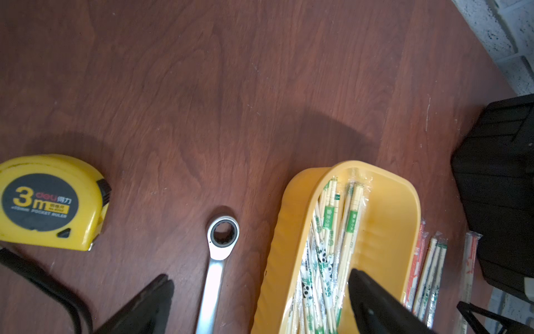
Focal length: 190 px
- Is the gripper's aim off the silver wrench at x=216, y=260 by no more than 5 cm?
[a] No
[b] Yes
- a
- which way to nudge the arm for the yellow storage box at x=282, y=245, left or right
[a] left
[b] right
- b
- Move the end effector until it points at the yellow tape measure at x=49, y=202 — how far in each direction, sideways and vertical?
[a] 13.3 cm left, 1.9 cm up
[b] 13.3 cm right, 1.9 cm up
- a
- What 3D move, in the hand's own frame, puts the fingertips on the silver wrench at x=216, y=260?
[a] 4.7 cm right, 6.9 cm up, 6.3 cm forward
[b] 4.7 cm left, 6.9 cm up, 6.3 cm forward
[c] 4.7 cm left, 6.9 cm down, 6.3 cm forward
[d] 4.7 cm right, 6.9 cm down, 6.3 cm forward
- c
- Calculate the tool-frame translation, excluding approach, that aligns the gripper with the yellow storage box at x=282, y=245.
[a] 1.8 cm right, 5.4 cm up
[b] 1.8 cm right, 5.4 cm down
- b
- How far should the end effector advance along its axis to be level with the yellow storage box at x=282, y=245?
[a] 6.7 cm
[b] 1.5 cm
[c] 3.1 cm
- a
